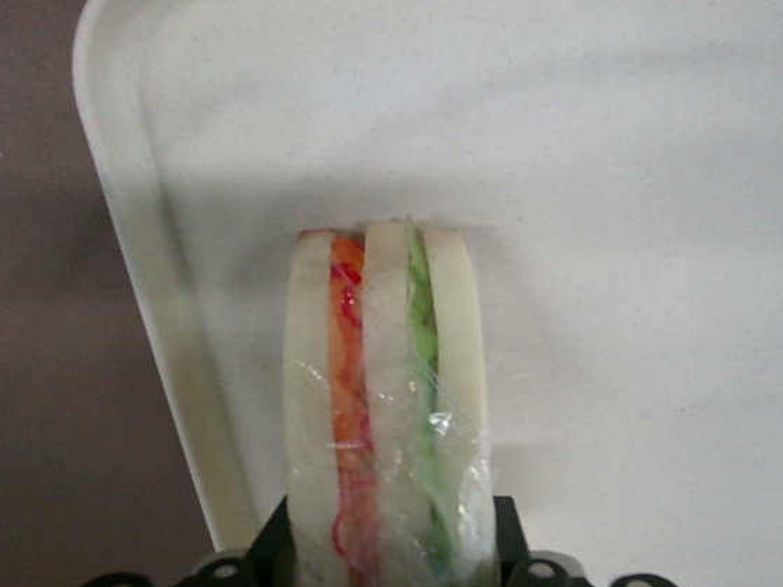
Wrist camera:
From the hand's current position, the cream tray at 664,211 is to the right.
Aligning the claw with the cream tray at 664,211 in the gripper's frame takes 79 mm to the right and 91 mm up.
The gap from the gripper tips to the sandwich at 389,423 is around 58 mm.
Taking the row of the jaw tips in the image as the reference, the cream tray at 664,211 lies above it.
